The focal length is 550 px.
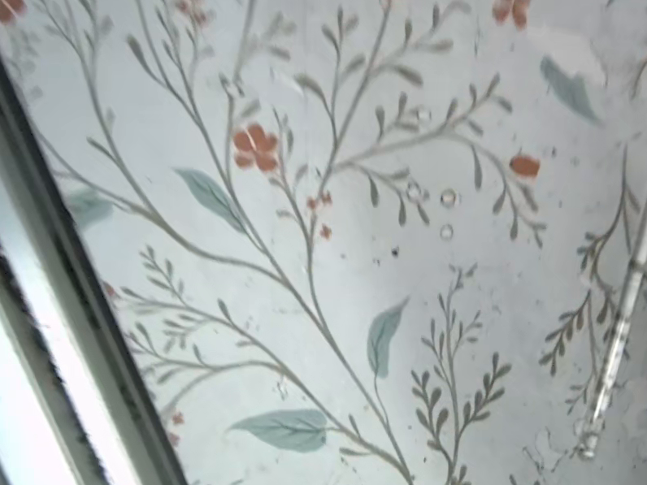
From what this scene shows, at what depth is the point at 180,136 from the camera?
0.681 feet

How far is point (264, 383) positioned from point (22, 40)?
13.4 centimetres

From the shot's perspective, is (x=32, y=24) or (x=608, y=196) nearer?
(x=608, y=196)

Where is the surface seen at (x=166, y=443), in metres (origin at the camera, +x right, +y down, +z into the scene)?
(-0.052, 0.067, 0.204)

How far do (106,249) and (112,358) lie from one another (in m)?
0.035

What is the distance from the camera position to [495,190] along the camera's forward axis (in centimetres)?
19.4

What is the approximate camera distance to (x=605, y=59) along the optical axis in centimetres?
19.2

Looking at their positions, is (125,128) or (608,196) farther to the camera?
(125,128)

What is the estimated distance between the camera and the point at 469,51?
0.198 m

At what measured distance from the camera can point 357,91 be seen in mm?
201

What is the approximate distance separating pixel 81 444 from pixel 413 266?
0.425ft

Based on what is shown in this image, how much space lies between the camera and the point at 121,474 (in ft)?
0.670

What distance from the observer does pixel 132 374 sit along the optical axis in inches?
8.16

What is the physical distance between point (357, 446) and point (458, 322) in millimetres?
56

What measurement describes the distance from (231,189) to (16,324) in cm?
8.3

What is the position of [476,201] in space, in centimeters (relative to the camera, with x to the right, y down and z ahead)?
(5.7, -1.4, 19.5)

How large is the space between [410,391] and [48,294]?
127 millimetres

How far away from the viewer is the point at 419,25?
0.200 m

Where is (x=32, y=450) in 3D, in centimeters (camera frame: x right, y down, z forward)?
(-9.5, 6.8, 20.8)

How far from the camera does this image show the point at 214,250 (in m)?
0.205
